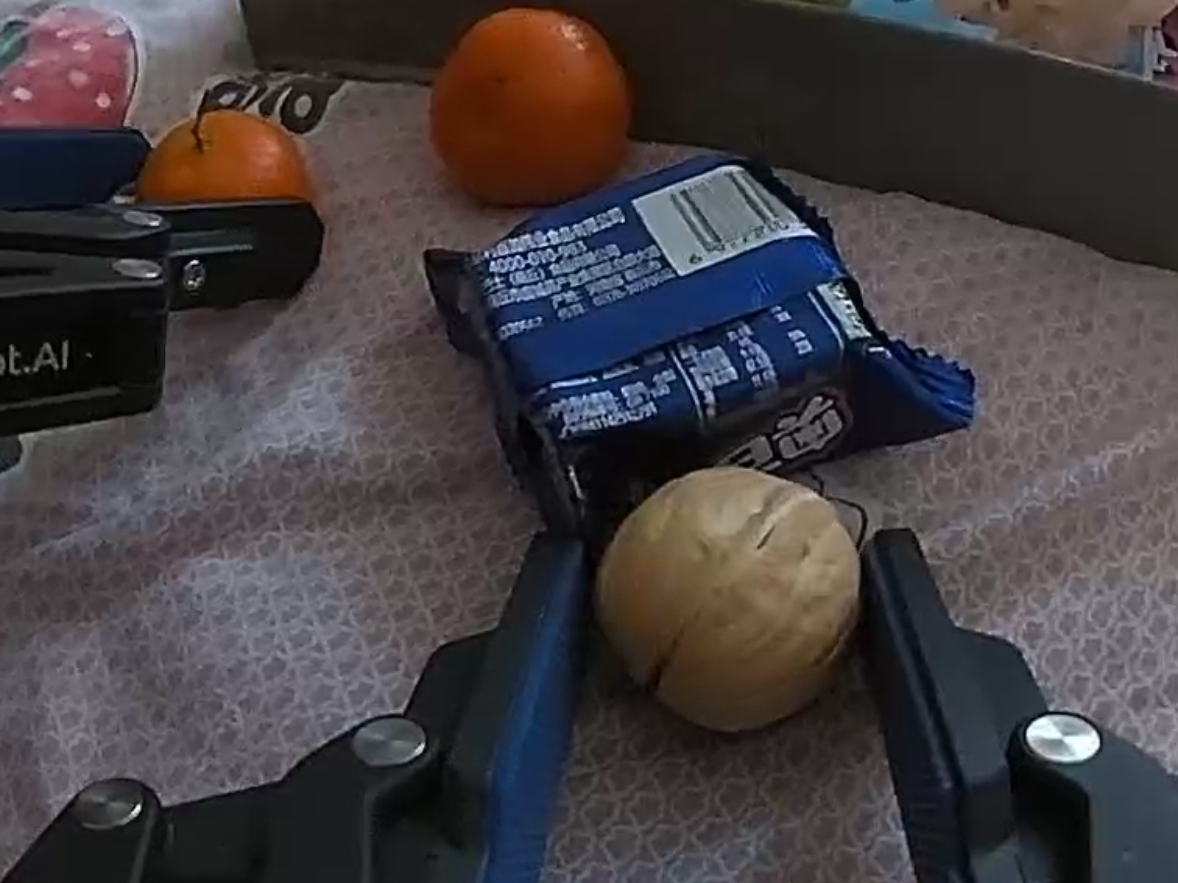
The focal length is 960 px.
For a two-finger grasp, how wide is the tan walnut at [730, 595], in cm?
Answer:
3
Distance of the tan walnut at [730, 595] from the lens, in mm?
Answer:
103
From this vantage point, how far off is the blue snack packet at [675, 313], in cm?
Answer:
13
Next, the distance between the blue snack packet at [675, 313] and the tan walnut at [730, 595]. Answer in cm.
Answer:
4
